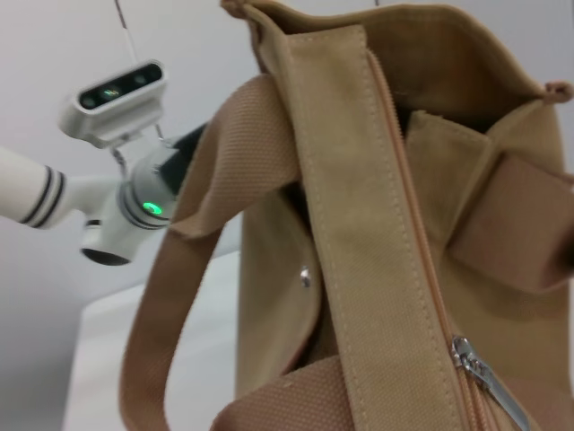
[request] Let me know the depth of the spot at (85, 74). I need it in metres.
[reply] 0.791 m.
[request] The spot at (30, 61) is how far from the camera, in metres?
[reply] 0.760 m.
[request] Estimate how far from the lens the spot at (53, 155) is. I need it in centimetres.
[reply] 79.9 cm.
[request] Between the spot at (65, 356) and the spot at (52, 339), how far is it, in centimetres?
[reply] 3.6 cm.
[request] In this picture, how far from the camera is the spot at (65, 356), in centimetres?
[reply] 86.5 cm.
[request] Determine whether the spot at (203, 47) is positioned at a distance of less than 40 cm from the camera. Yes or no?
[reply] No.
